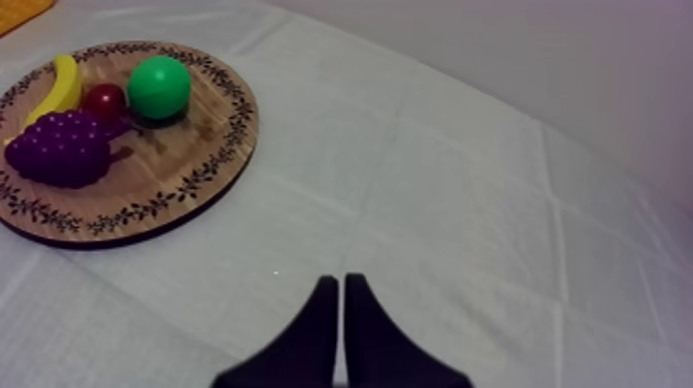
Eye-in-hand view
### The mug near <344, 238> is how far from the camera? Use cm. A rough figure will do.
not in frame

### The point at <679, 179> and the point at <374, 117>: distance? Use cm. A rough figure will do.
59 cm

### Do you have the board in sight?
yes

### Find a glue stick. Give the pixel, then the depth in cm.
no glue stick in view

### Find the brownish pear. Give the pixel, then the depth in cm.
brownish pear not found

